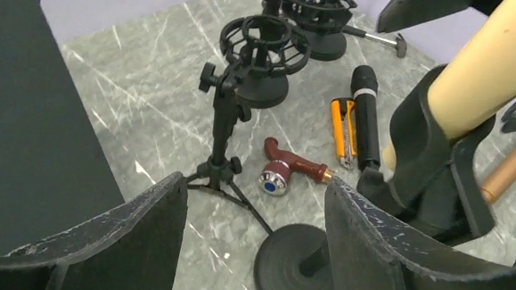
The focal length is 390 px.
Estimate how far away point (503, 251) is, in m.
0.52
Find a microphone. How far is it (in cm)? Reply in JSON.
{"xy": [363, 76], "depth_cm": 64.6}
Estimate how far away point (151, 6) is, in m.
0.71
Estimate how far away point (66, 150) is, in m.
0.34
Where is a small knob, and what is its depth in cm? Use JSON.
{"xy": [208, 79], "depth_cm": 35.3}
